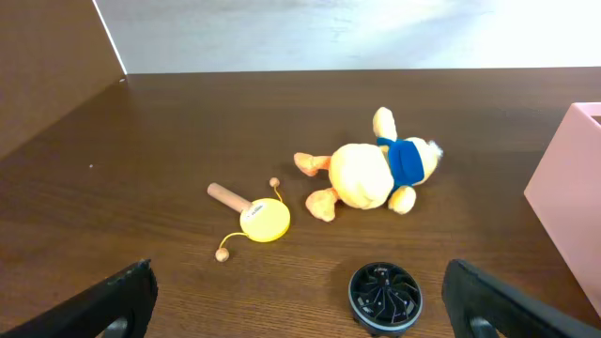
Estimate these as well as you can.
- Compute the x-y correction (end-effector frame, no approach) needed to point the gripper at the black ribbed wheel at pixel [385, 292].
- 0.060 m to the right and 0.103 m down
- Estimate how far the rattle at pixel [266, 212] sits to the left or right of the gripper tips.
- 0.036 m to the left
- In the approach direction, what's the distance between the fingertips and the black ribbed wheel at pixel [385, 292]?
- 0.087 m
- The rattle at pixel [266, 212]: how far in front of the fingers, along the direction the hand points?
- 0.187 m
